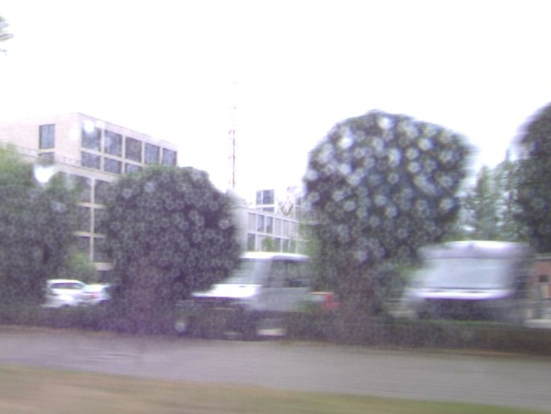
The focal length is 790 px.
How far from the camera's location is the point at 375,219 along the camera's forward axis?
49.8 ft

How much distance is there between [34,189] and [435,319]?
9707mm

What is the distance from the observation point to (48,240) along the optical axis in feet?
61.7

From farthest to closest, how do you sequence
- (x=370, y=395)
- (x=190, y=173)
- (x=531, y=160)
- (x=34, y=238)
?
(x=34, y=238) → (x=190, y=173) → (x=531, y=160) → (x=370, y=395)

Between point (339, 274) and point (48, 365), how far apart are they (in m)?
6.30

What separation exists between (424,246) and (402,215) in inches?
48.5

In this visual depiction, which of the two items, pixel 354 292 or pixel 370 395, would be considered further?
pixel 354 292

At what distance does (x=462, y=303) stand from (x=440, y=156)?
3.01 metres

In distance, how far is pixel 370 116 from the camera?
15.9 meters

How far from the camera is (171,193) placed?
1706 cm

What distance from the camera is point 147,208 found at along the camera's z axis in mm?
16943

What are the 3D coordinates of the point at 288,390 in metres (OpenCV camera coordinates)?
(0.14, 2.06, 9.28)

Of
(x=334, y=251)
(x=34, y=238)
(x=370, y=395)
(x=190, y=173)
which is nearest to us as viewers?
(x=370, y=395)

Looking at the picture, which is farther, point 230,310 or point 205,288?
point 230,310

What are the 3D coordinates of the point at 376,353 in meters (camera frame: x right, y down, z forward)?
(1.72, 2.46, 14.16)

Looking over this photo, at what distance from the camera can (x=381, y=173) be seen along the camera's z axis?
15.0 meters

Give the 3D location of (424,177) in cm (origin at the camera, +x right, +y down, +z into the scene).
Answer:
(264, -49, 1510)

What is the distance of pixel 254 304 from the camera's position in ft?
66.2

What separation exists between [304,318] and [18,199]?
755 centimetres

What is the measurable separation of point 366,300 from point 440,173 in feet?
9.80

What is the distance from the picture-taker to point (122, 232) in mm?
17346

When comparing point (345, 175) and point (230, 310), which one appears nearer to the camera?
point (345, 175)

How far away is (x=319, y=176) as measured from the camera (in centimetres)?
1593
